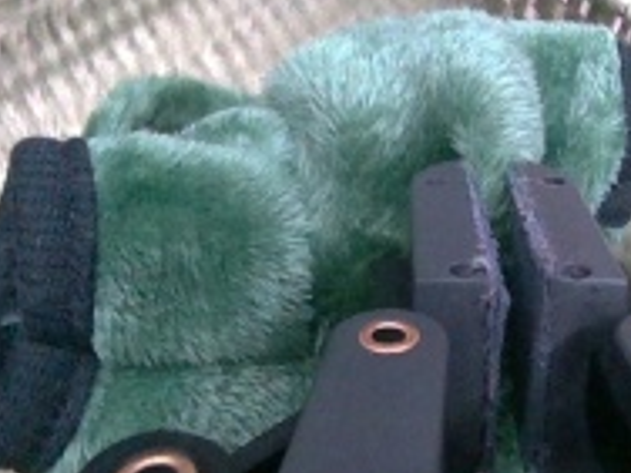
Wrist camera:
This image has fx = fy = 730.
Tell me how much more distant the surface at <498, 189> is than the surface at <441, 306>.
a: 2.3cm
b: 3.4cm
b
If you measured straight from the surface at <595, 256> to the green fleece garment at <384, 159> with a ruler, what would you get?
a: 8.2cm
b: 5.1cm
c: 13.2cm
b
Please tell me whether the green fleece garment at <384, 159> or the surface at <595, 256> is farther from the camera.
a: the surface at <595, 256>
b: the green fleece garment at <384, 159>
b
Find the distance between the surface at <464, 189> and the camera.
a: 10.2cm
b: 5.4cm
a
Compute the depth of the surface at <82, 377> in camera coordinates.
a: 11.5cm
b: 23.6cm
a
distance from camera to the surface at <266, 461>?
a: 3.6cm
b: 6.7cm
b
